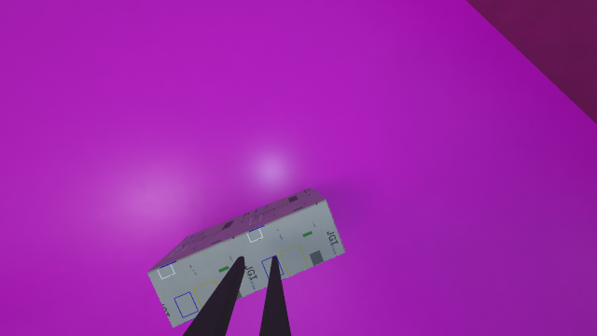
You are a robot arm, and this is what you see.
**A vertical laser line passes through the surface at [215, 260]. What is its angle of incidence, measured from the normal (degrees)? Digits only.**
0

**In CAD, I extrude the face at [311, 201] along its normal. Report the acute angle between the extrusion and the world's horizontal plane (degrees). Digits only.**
1

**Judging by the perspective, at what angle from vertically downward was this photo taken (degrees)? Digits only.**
7

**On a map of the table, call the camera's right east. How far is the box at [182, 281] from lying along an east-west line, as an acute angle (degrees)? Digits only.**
21

